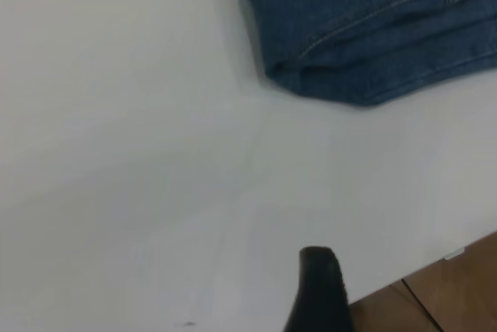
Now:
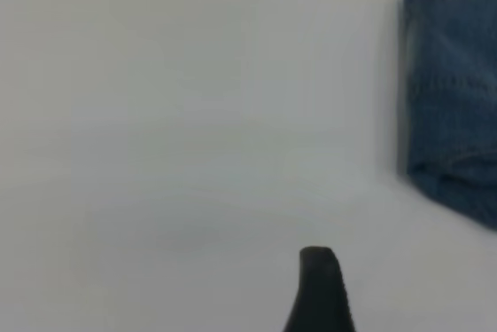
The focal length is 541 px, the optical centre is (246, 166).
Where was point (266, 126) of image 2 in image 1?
[106, 70]
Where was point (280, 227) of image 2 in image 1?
[154, 176]
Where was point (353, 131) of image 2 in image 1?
[202, 47]
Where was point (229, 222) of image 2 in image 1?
[98, 189]
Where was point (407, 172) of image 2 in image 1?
[267, 75]
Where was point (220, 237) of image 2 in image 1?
[92, 208]
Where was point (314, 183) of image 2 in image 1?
[176, 117]
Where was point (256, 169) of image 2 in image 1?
[109, 121]
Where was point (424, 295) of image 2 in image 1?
[315, 194]
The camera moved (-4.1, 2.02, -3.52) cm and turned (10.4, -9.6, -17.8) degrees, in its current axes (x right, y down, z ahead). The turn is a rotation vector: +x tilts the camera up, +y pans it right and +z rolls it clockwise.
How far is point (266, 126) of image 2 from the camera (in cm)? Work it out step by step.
In image 1: (106, 70)
Lens distortion: small
Without the rotation = (106, 70) rotated by (-10.4, 9.6, 17.8) degrees = (220, 146)
Disparity in x = 220 - 266 = -46 px
Pixels from centre = 220 - 246 = -26 px
Depth = (focal length * move right - pixels from centre * move ahead) / disparity = (541 * (-4.1) - (-26) * (-3.52)) / (-46) = (-2218.1 - 91.52) / (-46) = -2309.62 / (-46) = 50.2 cm
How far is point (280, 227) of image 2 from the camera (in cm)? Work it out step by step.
In image 1: (154, 176)
Lens distortion: small
Without the rotation = (154, 176) rotated by (-10.4, 9.6, 17.8) degrees = (230, 258)
Disparity in x = 230 - 280 = -50 px
Pixels from centre = 230 - 246 = -16 px
Depth = (focal length * move right - pixels from centre * move ahead) / disparity = (541 * (-4.1) - (-16) * (-3.52)) / (-50) = (-2218.1 - 56.32) / (-50) = -2274.42 / (-50) = 45.5 cm
